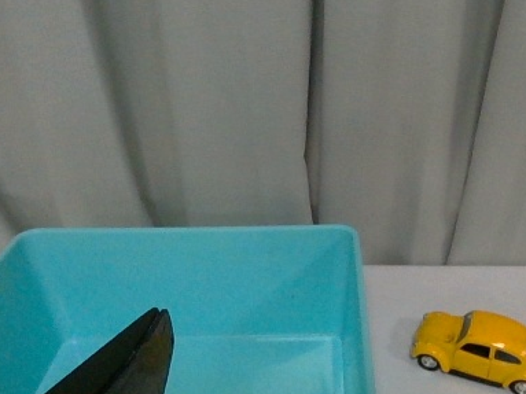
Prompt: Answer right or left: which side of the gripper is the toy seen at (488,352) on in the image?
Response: right

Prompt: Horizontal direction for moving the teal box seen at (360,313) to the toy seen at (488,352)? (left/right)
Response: right

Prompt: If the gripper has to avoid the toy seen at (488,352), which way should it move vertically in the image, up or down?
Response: up

